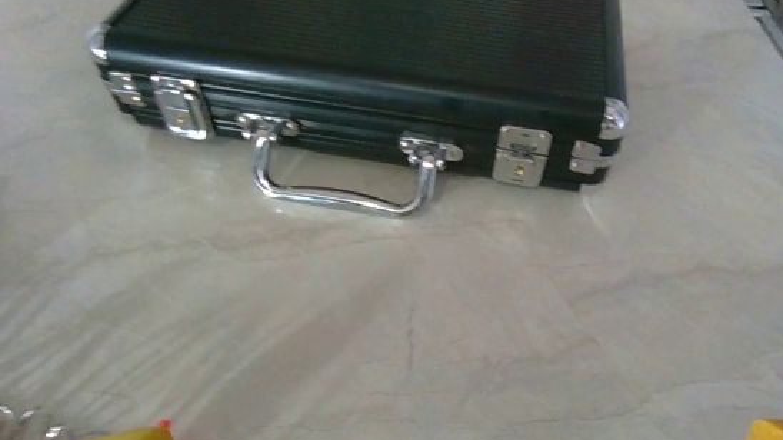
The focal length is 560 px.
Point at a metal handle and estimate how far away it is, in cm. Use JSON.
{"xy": [430, 156], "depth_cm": 31.0}
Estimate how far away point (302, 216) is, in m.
0.316
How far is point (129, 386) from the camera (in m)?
0.250
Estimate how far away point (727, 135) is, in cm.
38.8
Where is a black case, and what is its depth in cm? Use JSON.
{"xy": [363, 27], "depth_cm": 31.9}
